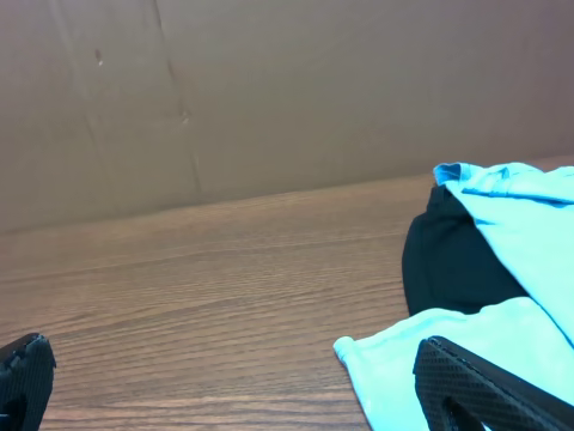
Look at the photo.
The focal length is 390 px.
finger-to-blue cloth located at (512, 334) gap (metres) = 0.30
